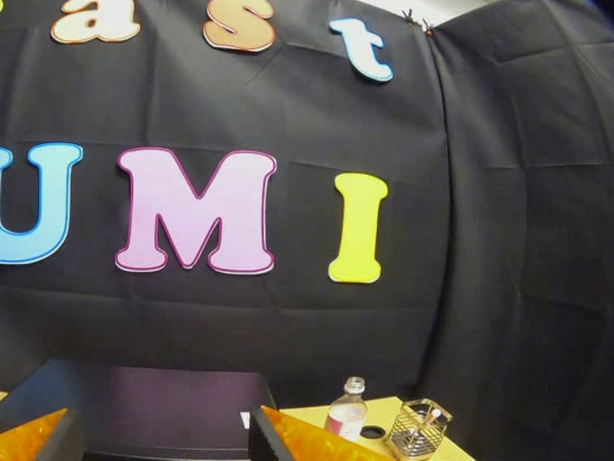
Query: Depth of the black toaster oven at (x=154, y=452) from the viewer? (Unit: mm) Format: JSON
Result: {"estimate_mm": 241}
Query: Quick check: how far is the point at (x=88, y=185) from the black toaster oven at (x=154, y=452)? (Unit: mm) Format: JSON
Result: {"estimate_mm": 670}
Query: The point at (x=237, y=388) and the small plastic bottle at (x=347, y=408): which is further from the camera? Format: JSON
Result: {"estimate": "small plastic bottle at (x=347, y=408)"}
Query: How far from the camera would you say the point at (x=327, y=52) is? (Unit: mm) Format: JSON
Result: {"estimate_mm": 1007}
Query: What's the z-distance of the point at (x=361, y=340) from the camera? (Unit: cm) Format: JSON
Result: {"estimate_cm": 96}
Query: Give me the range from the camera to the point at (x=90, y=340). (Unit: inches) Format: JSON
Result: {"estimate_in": 26}
